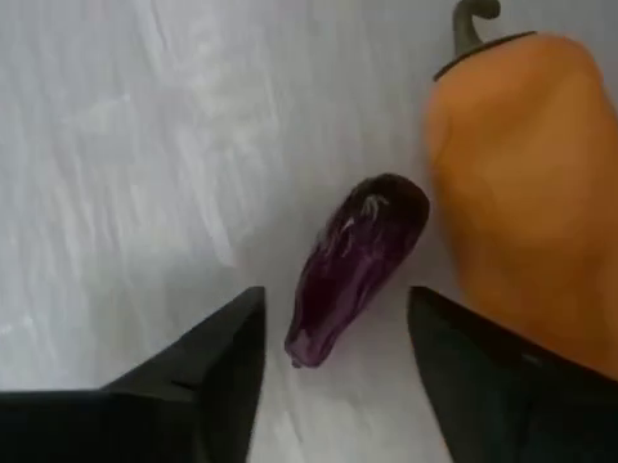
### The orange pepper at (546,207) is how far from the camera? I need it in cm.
Approx. 8.5 cm.

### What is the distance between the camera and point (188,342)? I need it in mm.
Approx. 73 mm.

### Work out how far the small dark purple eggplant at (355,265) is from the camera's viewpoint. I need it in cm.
Approx. 9.6 cm.

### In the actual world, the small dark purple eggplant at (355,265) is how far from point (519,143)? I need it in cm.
Approx. 4.3 cm.

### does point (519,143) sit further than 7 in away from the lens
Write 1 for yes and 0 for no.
0

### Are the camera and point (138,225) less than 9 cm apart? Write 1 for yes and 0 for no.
0

